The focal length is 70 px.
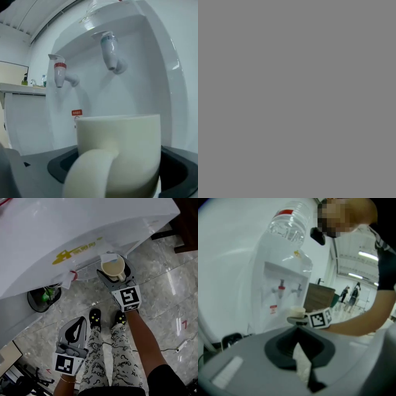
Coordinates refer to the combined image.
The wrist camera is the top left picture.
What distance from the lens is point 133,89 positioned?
4.40 inches

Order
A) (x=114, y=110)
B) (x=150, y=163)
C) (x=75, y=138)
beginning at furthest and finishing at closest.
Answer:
(x=75, y=138) > (x=114, y=110) > (x=150, y=163)

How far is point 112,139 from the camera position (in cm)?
7.1

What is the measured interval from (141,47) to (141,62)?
3.2 cm

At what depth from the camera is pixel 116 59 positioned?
93mm

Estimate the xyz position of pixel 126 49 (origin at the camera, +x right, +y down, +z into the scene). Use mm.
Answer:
(46, -96, 124)

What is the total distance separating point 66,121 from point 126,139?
0.17m

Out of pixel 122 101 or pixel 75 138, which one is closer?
pixel 122 101

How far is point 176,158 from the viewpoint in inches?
1.46

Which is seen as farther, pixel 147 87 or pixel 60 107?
pixel 60 107

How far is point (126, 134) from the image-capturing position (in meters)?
0.07

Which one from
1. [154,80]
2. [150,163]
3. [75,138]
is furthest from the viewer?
[75,138]

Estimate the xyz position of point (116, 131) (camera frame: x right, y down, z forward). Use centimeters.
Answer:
(1.7, 3.3, 7.1)

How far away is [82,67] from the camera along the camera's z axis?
0.17m

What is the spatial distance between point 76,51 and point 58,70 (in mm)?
78

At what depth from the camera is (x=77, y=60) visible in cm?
18.7

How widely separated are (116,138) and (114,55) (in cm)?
10.1

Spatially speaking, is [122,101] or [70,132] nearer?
[122,101]

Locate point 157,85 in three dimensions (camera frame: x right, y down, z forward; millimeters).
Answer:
(87, -24, 91)

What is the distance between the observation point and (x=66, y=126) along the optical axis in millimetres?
191

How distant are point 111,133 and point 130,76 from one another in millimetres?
96

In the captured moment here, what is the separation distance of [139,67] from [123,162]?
13.9 cm

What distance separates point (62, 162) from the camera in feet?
0.23
